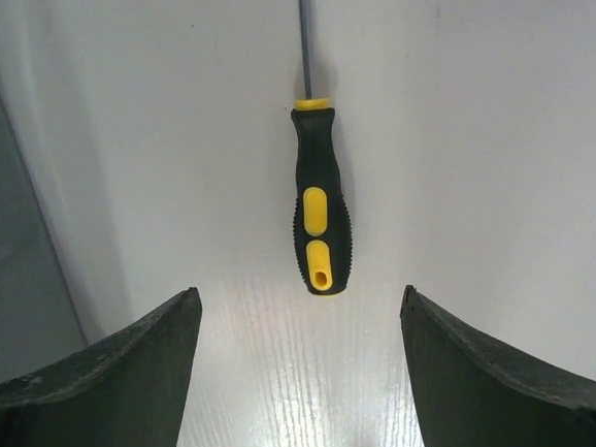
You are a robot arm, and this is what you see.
The gap between the jaw tips and the screwdriver near column 318, row 218 is about 0.077 m.
